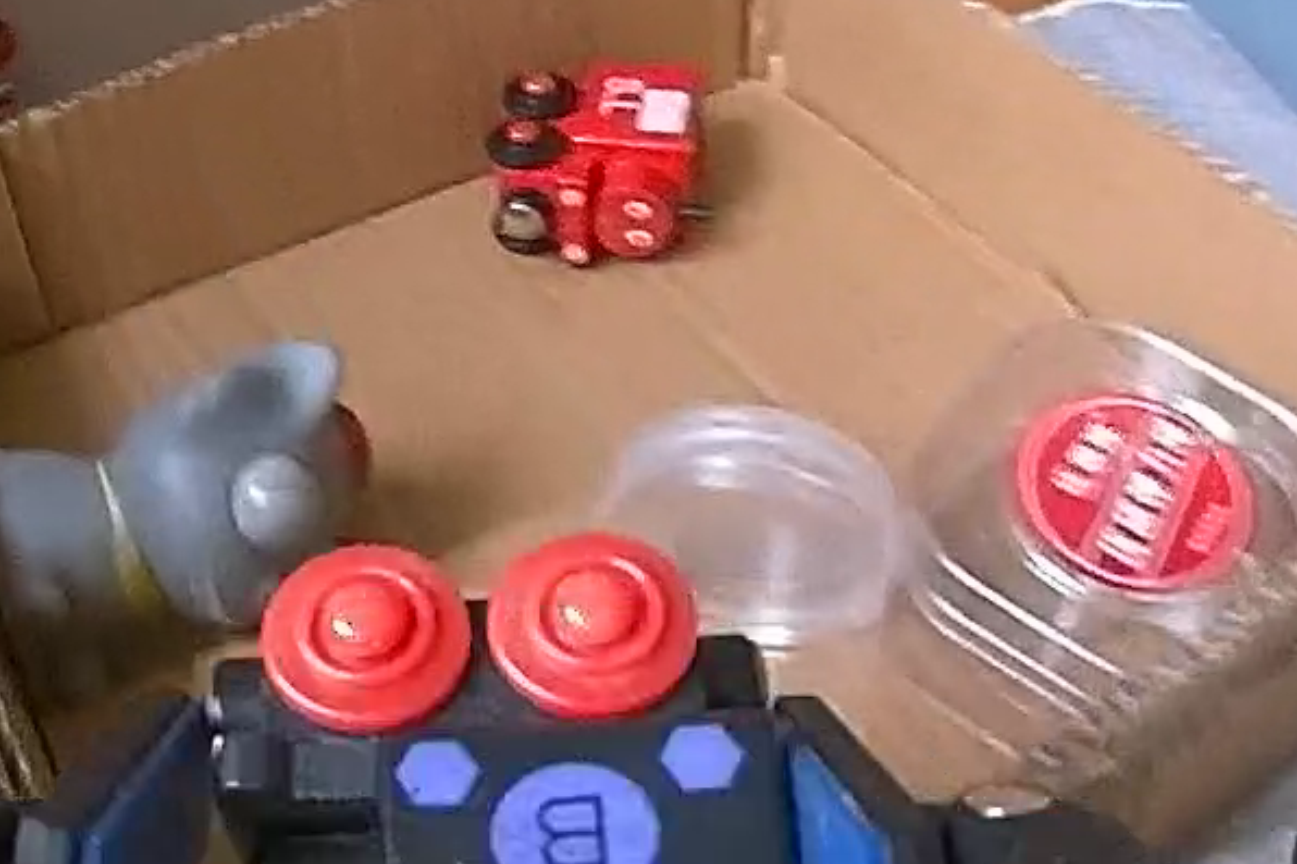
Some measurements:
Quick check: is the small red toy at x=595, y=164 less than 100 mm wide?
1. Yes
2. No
1.
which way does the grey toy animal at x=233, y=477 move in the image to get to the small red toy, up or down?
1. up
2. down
1.
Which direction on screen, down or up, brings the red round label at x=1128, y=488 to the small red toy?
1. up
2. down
1.
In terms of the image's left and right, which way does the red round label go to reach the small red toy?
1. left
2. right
1.
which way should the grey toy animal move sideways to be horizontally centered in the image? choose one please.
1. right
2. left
1.
